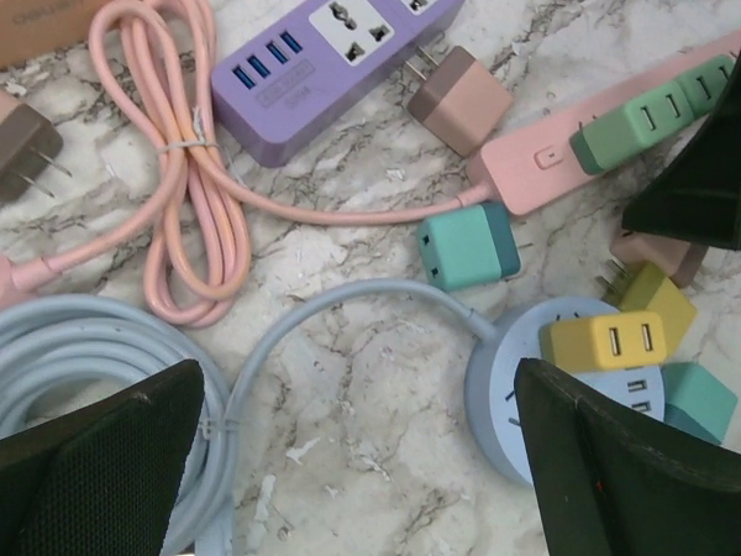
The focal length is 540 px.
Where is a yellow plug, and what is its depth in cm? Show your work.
Pixel: (608, 342)
Opposite edges: (542, 351), (665, 335)
Apparent span = sqrt((665 - 542)**2 + (351 - 335)**2) = 124 px
Physical span ~ 5.6 cm
Depth = focal length * physical span / apparent span = 540 * 5.6 / 124 = 24.4 cm
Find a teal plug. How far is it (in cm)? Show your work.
Pixel: (466, 240)
Opposite edges: (421, 259), (512, 236)
Apparent span = sqrt((512 - 421)**2 + (259 - 236)**2) = 94 px
Physical span ~ 5.0 cm
Depth = focal length * physical span / apparent span = 540 * 5.0 / 94 = 28.7 cm
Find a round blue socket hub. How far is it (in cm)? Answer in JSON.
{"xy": [632, 386], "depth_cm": 29.5}
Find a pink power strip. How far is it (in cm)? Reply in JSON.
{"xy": [524, 166], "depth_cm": 29.3}
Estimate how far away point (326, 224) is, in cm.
28.2
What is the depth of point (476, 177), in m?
0.30
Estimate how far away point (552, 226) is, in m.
0.33
